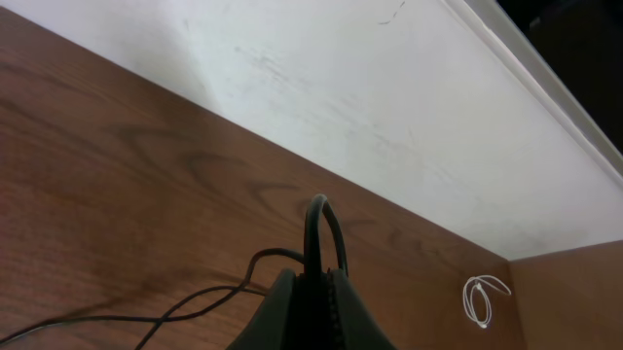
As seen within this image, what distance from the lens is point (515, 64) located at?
40.3 cm

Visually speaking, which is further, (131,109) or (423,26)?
(131,109)

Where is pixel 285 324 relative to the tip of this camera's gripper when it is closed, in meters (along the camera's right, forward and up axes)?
(-0.005, -0.031, 0.003)

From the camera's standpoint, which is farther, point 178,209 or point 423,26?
point 178,209

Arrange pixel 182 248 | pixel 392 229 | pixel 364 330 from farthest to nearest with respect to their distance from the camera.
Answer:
pixel 392 229 > pixel 182 248 > pixel 364 330

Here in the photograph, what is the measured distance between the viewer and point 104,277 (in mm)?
357

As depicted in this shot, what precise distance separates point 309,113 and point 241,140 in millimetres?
127

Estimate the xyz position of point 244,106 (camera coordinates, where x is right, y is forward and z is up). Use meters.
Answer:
(-0.111, 0.510, 0.111)

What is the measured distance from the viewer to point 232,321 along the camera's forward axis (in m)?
0.424

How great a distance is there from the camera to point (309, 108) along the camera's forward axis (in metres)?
0.500

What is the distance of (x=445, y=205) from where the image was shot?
0.727 m

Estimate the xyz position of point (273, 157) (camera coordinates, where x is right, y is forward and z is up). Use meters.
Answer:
(-0.074, 0.572, 0.033)

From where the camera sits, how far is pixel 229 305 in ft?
1.408

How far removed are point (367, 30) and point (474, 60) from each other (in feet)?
0.469

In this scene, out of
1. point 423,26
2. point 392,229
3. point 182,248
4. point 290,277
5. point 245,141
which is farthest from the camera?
point 392,229

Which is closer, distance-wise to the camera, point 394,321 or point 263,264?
point 263,264

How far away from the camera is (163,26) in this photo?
40.0 centimetres

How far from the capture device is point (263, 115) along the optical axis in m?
0.524

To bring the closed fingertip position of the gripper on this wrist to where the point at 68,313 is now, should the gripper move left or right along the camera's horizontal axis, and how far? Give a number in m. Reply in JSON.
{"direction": "left", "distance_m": 0.255}

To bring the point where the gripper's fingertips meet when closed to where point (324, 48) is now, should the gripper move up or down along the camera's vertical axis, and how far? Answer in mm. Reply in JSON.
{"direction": "up", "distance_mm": 197}

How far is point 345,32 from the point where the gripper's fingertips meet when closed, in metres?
0.356

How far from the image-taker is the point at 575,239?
81.6 cm

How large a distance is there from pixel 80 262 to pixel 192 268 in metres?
0.124

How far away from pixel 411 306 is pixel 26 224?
2.083 feet

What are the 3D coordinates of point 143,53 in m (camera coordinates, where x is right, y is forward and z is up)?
(-0.238, 0.439, 0.170)

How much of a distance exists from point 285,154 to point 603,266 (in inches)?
34.01

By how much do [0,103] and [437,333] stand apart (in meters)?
0.811
